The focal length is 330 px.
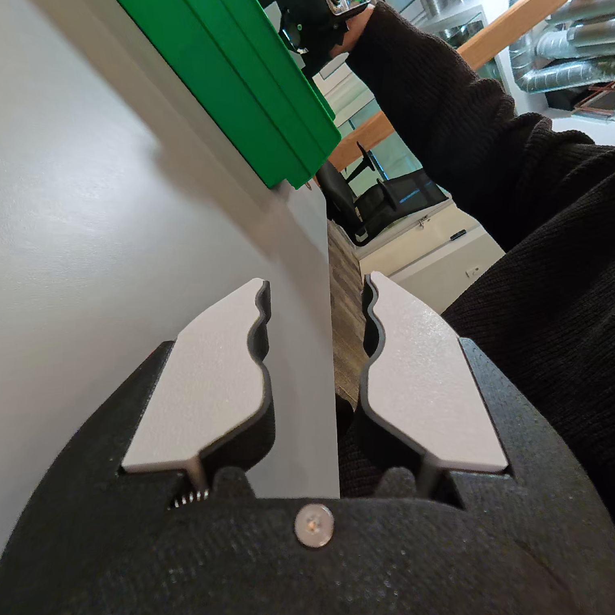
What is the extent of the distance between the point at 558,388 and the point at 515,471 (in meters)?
0.232

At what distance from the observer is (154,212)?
0.632 feet

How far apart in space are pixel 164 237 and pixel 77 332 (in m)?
0.083

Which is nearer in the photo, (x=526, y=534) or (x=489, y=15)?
(x=526, y=534)

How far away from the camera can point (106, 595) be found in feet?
0.147

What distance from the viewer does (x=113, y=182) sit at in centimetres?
17.7

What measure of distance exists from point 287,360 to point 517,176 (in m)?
0.365

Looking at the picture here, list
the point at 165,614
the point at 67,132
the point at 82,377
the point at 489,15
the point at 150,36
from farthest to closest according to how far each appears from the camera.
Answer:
the point at 489,15 → the point at 150,36 → the point at 67,132 → the point at 82,377 → the point at 165,614

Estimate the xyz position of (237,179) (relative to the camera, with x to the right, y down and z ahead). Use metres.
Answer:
(-0.068, -0.127, 0.322)

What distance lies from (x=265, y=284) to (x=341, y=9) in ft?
1.141

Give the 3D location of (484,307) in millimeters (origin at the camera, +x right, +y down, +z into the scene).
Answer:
(171, -1, 306)

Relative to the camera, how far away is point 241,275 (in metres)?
0.239

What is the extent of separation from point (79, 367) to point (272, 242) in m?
0.222

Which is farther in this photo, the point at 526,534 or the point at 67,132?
the point at 67,132

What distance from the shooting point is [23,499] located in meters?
0.090

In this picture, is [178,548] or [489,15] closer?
[178,548]

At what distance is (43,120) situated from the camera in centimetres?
15.9

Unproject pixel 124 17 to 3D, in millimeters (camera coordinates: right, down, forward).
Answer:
(-160, -257, 290)

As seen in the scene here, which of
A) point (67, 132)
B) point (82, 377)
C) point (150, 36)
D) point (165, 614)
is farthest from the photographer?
point (150, 36)

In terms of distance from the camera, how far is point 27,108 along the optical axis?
6.11 inches

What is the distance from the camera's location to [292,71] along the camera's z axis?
1.007 feet

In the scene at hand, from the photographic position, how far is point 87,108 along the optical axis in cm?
19.0

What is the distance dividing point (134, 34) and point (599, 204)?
0.439m
